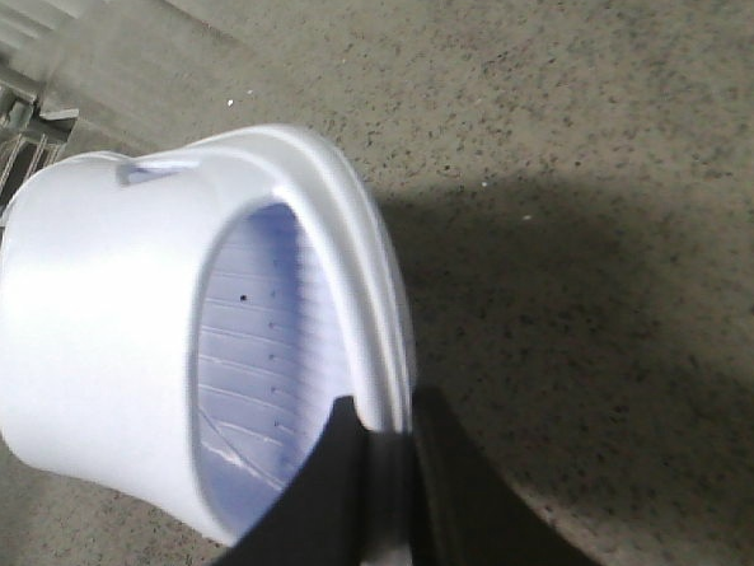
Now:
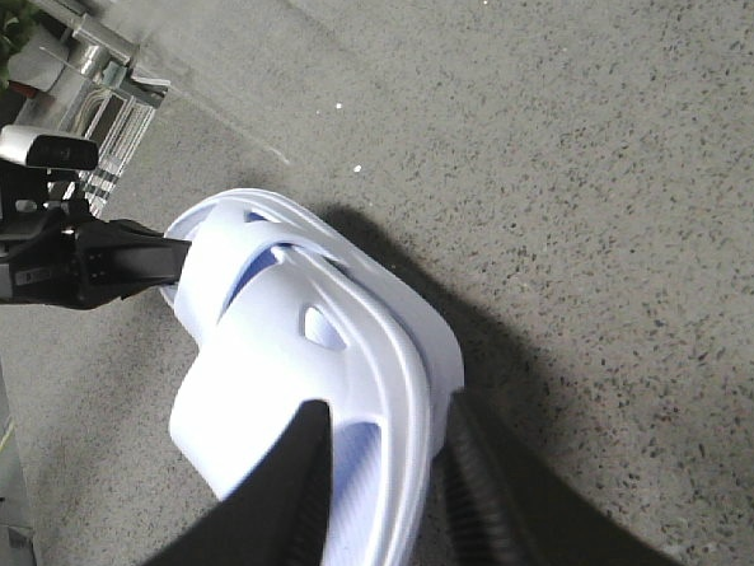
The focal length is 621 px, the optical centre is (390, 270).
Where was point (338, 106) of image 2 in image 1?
[247, 95]
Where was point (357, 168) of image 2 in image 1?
hidden
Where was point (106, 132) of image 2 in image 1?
[18, 177]
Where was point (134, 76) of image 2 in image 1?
[42, 114]
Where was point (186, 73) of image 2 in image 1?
[92, 99]
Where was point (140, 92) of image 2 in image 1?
[50, 130]
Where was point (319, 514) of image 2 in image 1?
on the gripper
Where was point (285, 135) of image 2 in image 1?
[196, 136]
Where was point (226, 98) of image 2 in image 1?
[135, 114]
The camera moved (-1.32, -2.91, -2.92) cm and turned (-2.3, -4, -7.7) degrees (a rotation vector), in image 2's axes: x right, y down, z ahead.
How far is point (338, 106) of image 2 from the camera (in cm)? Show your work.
In image 1: (247, 95)
Lens distortion: small
With the camera's turn undone = (247, 95) rotated by (2.3, 4, 7.7) degrees = (317, 55)
Parallax in y = 55 − 106 = -51 px
Pixels from centre = 55 − 270 = -215 px
Depth = (focal length × move down − pixels from centre × move ahead) / parallax = (621 × (-2.91) − (-215) × (-2.92)) / (-51) = (-1807.11 − 627.8) / (-51) = -2434.91 / (-51) = 47.7 cm
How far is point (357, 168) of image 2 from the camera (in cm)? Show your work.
In image 1: hidden, so can't triangulate
Depth by eye ≈ 43.0 cm
